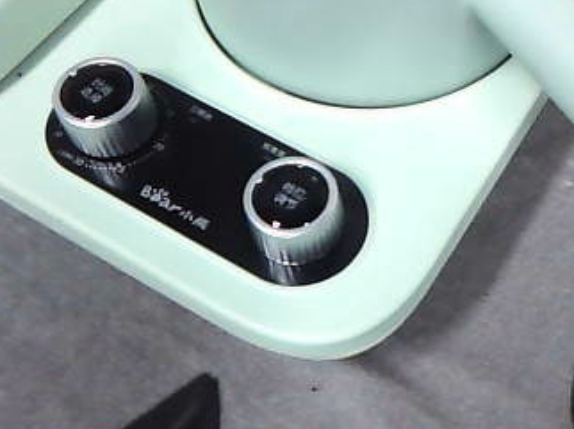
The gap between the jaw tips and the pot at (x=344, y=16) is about 17.3 cm.
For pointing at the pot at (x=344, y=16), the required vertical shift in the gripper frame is up.
